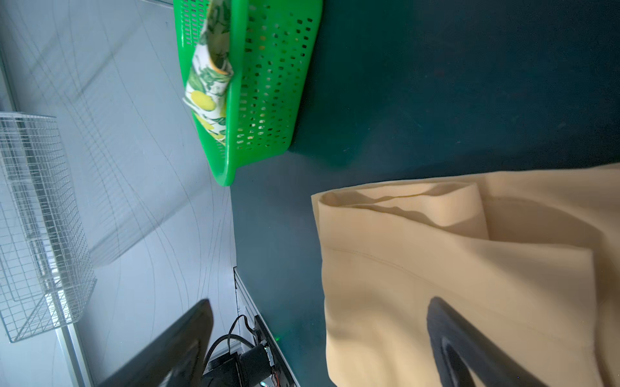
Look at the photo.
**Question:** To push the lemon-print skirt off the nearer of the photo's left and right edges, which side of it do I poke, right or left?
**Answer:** right

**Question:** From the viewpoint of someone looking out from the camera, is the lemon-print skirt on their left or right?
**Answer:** left

